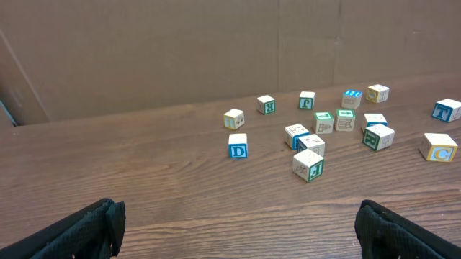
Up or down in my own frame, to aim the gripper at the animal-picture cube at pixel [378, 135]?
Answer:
Down.
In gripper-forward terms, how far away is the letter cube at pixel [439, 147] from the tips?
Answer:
21.2 centimeters.
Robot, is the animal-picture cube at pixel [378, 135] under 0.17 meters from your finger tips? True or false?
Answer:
False.
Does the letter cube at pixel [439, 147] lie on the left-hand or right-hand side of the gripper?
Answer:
Right.
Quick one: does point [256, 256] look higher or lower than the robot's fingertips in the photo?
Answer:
Lower.
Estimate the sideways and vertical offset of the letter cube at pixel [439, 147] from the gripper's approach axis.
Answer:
29.4 centimeters to the right, then 9.3 centimeters down.
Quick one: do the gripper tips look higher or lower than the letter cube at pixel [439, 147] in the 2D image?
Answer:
Lower.
